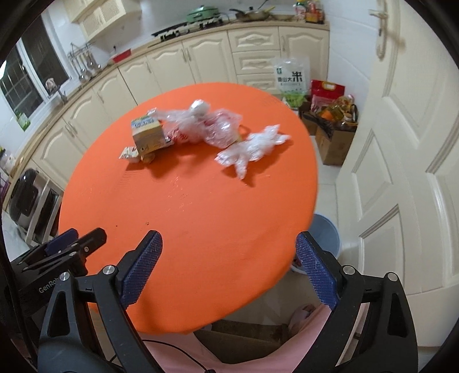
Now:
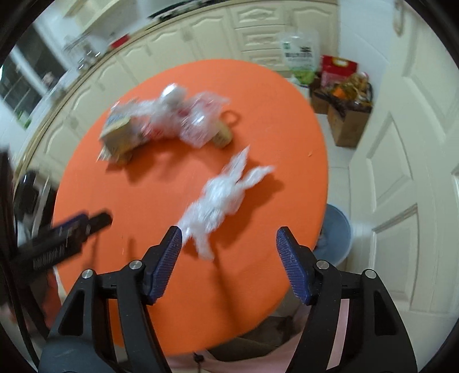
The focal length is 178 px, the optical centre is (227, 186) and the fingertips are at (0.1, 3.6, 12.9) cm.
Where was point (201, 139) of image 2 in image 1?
[225, 143]
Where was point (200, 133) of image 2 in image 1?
[224, 138]
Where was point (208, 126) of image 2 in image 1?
[231, 133]
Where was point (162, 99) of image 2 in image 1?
[191, 110]
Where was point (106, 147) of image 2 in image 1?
[135, 146]
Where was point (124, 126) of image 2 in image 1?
[155, 128]
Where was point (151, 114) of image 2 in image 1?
[179, 121]
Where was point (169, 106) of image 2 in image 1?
[196, 117]
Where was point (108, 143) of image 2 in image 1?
[138, 142]
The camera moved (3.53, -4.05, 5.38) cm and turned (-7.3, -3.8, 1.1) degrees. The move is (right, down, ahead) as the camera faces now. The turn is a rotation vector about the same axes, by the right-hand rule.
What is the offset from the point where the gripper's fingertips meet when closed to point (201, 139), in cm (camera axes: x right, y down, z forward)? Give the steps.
Match in image 1: (225, 143)
Lens distortion: small
Without the rotation = (225, 143) rotated by (7.3, 3.8, -1.1) degrees = (236, 118)
Shift in x = 236 − 201 = 35 px
Pixels from centre = 236 − 227 = 9 px
Depth = (focal length × move right − pixels from centre × move ahead) / shift = (178 × 3.53 − 9 × 5.38) / 35 = (628.34 − 48.42) / 35 = 579.92 / 35 = 16.6 cm
Right of the camera = (x − centre x) × depth / focal length = (201 − 227) × 16.6 / 178 = -2.4 cm
Down from the camera = (y − centre y) × depth / focal length = (139 − 186) × 16.6 / 178 = -4.4 cm
Offset = (right, down, depth) − fingertips = (-2.4, -4.4, 16.6) − (0.1, 3.6, 12.9) = (-2.5, -8.0, 3.7) cm
Between the fingers? no
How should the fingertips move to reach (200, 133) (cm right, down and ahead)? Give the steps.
Match in image 1: (224, 138)
Lens distortion: small
Without the rotation = (224, 138) rotated by (7.3, 3.8, -1.1) degrees = (235, 113)
Shift in x = 235 − 200 = 35 px
Pixels from centre = 235 − 227 = 8 px
Depth = (focal length × move right − pixels from centre × move ahead) / shift = (178 × 3.53 − 8 × 5.38) / 35 = (628.34 − 43.04) / 35 = 585.3 / 35 = 16.7 cm
Right of the camera = (x − centre x) × depth / focal length = (200 − 227) × 16.7 / 178 = -2.5 cm
Down from the camera = (y − centre y) × depth / focal length = (133 − 186) × 16.7 / 178 = -5.0 cm
Offset = (right, down, depth) − fingertips = (-2.5, -5.0, 16.7) − (0.1, 3.6, 12.9) = (-2.6, -8.6, 3.8) cm
Between the fingers? no
